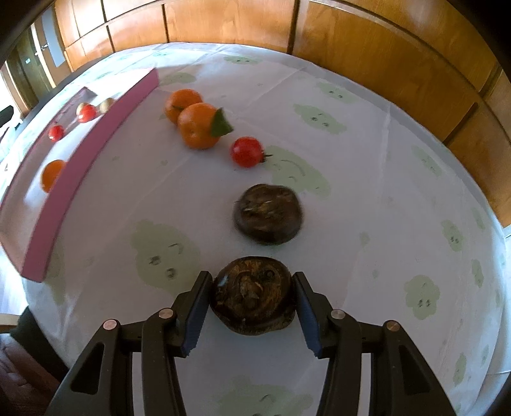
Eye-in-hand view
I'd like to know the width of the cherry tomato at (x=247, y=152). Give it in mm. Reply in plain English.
Measured across, the cherry tomato at (x=247, y=152) comes to 25 millimetres.

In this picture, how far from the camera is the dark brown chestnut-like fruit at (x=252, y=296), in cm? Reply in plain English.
The dark brown chestnut-like fruit at (x=252, y=296) sits 9.6 centimetres from the camera.

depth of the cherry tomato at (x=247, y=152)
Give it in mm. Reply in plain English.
The range from the camera to the cherry tomato at (x=247, y=152) is 146 millimetres.

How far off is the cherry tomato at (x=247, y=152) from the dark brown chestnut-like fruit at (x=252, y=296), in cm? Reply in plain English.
The 3D distance between the dark brown chestnut-like fruit at (x=252, y=296) and the cherry tomato at (x=247, y=152) comes to 10.5 centimetres.

